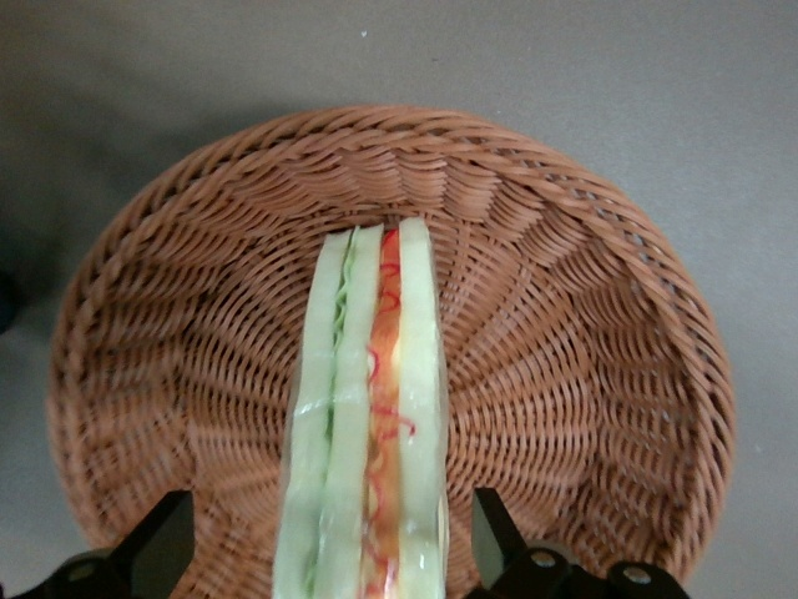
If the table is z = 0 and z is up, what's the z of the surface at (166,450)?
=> approximately 1.8 cm
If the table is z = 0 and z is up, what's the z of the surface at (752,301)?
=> approximately 0.0 cm
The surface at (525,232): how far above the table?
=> approximately 2.1 cm
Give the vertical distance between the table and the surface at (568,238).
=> approximately 2.8 cm
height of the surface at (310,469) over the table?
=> approximately 9.6 cm
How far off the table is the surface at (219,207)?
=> approximately 3.3 cm
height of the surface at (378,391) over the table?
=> approximately 8.6 cm
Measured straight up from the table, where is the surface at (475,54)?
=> approximately 0.0 cm
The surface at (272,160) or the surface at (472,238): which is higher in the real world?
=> the surface at (272,160)
